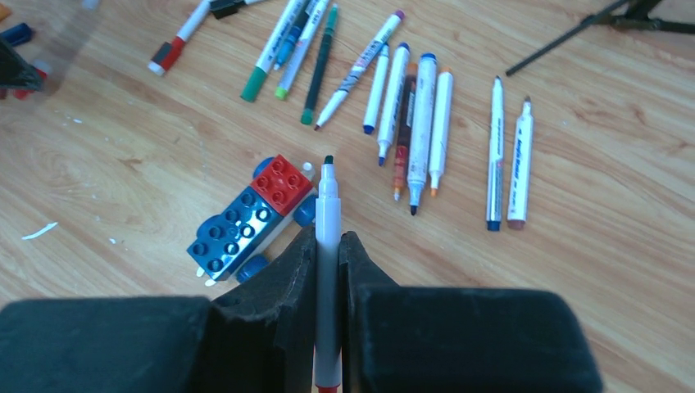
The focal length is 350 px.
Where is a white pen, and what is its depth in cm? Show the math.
Position in the image: (524, 122)
Edges: (515, 229), (528, 97)
Size in pixels = √((528 − 515)² + (229 − 97)²) = 133 px
Physical size ≈ 11.0 cm
Distance from the camera = focal length × physical size ÷ size in pixels = 350 × 11.0 ÷ 133 = 28.9 cm
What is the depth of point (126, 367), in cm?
3.0
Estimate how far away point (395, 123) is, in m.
0.294
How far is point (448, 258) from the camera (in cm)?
27.3
